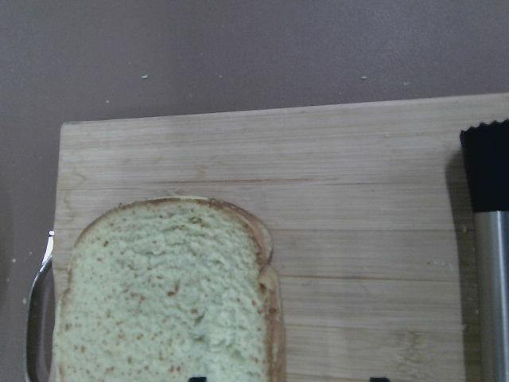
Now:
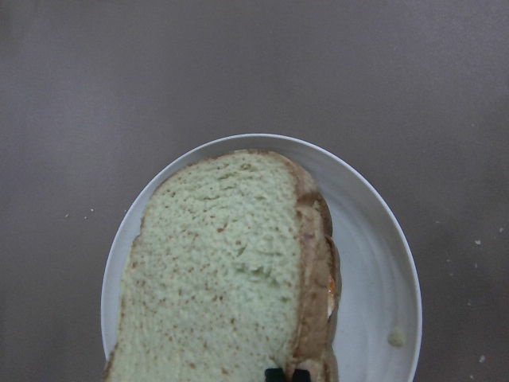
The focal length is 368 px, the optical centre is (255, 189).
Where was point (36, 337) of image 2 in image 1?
out of view
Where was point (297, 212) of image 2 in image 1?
moved
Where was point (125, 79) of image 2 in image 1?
out of view
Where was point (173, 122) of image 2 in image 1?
out of view
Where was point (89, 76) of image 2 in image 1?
out of view
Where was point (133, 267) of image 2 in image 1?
moved
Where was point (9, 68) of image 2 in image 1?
out of view
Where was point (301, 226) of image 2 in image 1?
moved
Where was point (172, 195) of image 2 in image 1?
moved
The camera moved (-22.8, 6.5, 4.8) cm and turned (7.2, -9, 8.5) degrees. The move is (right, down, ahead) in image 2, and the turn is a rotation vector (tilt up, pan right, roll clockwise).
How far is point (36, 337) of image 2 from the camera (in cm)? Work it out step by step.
Same point in image 1: out of view, so can't triangulate
Estimated depth ≈ 30.5 cm
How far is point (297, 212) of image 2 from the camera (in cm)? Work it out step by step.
Same point in image 1: it moved, so can't triangulate
Estimated depth ≈ 15.9 cm
